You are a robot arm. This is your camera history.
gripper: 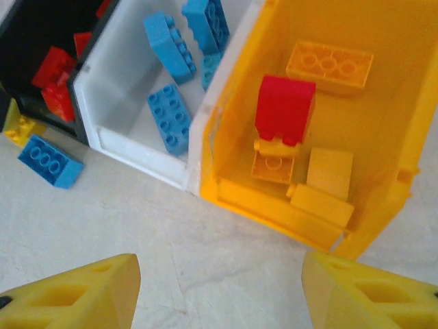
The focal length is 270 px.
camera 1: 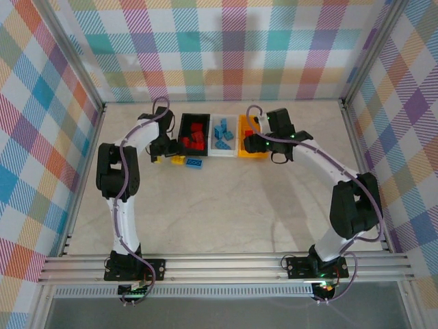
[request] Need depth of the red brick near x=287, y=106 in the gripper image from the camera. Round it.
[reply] Roughly 16 cm from the viewpoint.
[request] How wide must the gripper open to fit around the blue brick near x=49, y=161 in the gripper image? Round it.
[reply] 3 cm wide.
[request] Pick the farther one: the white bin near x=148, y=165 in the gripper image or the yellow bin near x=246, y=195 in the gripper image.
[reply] That's the white bin.
